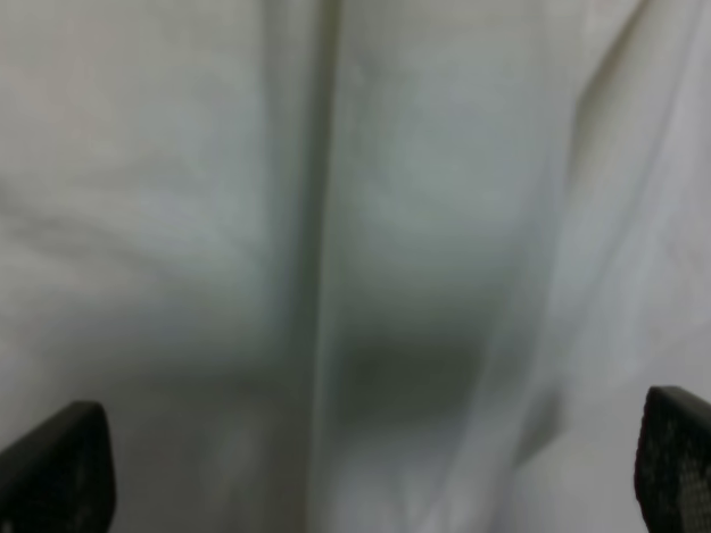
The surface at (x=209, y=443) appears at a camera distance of 149 mm.
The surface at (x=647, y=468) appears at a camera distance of 118 mm.
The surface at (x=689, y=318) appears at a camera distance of 159 mm.
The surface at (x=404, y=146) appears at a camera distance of 130 mm.
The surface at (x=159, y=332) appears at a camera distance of 136 mm.
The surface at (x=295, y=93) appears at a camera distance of 122 mm.
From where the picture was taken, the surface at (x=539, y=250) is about 144 mm away.
